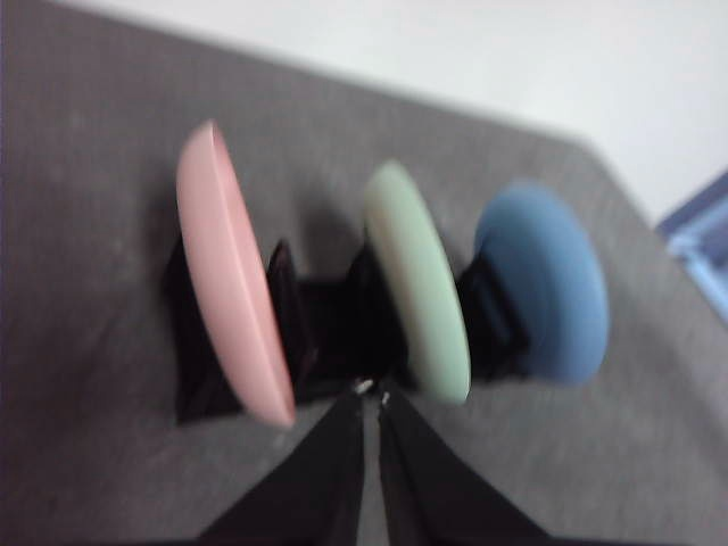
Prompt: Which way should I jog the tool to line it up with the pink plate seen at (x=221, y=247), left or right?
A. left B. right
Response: A. left

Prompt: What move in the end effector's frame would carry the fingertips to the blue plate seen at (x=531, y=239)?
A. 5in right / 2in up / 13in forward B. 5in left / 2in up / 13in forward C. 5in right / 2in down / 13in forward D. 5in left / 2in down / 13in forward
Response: C. 5in right / 2in down / 13in forward

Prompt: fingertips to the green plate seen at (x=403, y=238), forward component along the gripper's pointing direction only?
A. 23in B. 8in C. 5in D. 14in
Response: B. 8in

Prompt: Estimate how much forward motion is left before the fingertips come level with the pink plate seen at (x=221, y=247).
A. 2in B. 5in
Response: B. 5in

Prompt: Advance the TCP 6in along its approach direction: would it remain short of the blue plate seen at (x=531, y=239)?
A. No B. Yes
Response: B. Yes

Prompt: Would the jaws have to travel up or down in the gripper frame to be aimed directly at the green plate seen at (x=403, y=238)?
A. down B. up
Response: A. down

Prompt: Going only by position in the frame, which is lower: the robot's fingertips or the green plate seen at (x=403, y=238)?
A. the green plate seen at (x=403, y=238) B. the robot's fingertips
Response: B. the robot's fingertips

